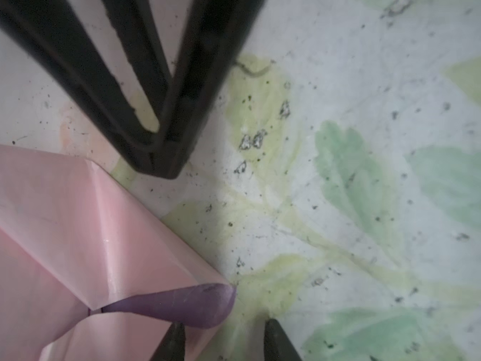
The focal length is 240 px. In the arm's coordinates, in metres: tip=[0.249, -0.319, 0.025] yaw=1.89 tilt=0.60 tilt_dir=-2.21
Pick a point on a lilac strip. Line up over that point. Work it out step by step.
Lilac strip: pixel (199, 305)
Spot straight below the gripper: (234, 323)
Offset right in the picture ≈ -0.014 m
Offset up in the picture ≈ 0.008 m
Picture right, in the arm's axes = (cos(yaw), sin(yaw)) = (cos(1.89), sin(1.89)) = (-0.314, 0.949)
Picture up, in the arm's axes = (-sin(yaw), cos(yaw)) = (-0.949, -0.314)
Move = offset right * picture right + offset up * picture up = -0.014 * (-0.314, 0.949) + 0.008 * (-0.949, -0.314) = (-0.003, -0.016) m
New position = tip + move = (0.249, -0.319) + (-0.003, -0.016) = (0.246, -0.335) m
Length of the move = sqrt((-0.003)^2 + (-0.016)^2) = 0.016 m
Lined up before the move (within 0.02 m)? 0.016 < 0.02, so yes
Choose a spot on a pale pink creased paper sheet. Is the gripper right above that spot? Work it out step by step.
Pale pink creased paper sheet: pixel (24, 241)
Spot straight below the gripper: (234, 323)
Offset right in the picture ≈ -0.070 m
Offset up in the picture ≈ 0.036 m
Picture right, in the arm's axes = (cos(yaw), sin(yaw)) = (cos(1.89), sin(1.89)) = (-0.314, 0.949)
Picture up, in the arm's axes = (-sin(yaw), cos(yaw)) = (-0.949, -0.314)
Move = offset right * picture right + offset up * picture up = -0.070 * (-0.314, 0.949) + 0.036 * (-0.949, -0.314) = (-0.012, -0.078) m
New position = tip + move = (0.249, -0.319) + (-0.012, -0.078) = (0.237, -0.397) m
Length of the move = sqrt((-0.012)^2 + (-0.078)^2) = 0.079 m
Lined up (within 0.02 m)? 0.079 >= 0.02, so no
